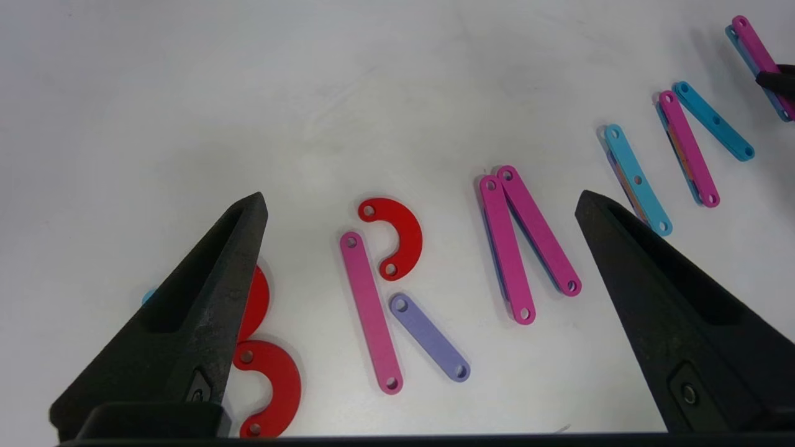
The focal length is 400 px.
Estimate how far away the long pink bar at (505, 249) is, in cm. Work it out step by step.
Real size ≈ 13.0 cm
Edge pixels: (486, 175), (525, 324)
Size in the image = √((525 − 486)² + (324 − 175)²) = 154 px
Depth = focal length × real size ÷ size in the image = 400 × 13.0 ÷ 154 = 33.8 cm
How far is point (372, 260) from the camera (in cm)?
32.4
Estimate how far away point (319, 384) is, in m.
0.30
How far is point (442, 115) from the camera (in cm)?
36.2
